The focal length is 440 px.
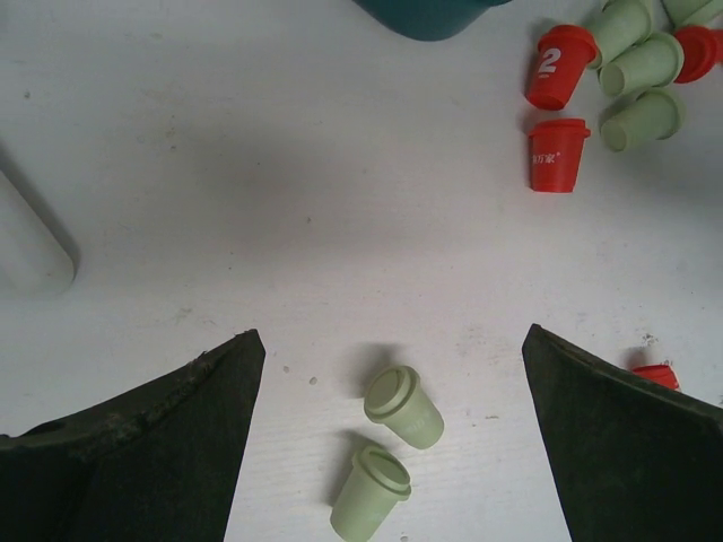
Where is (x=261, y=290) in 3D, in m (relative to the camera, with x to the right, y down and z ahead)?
(-0.056, 0.010, 0.244)

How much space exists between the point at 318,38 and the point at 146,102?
0.101 m

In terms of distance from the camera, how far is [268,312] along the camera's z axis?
24.5 cm

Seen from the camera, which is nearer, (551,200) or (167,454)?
(167,454)

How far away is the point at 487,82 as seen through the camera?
284 mm

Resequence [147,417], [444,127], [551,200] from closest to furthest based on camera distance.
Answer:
[147,417] < [444,127] < [551,200]

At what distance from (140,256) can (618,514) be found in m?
0.224

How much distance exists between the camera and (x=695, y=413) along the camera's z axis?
70 mm

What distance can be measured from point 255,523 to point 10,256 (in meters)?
0.182

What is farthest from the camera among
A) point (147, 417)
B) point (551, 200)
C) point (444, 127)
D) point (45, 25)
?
point (551, 200)

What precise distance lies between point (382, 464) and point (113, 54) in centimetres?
25.9

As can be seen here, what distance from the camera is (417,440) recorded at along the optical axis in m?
0.245

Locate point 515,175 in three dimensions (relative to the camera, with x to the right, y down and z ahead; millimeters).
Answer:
(100, -64, 289)

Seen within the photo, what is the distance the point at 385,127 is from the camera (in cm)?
26.4

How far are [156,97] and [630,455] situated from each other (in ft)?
0.820

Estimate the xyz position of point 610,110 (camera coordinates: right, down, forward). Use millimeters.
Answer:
(176, -116, 311)

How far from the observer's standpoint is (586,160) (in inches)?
12.04

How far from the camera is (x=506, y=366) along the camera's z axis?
287 mm

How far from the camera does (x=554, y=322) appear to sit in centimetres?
29.7

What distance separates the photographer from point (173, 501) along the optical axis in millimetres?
85

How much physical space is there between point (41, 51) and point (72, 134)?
4.2cm

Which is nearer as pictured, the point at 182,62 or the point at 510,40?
the point at 182,62

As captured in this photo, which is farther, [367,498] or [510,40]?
[510,40]
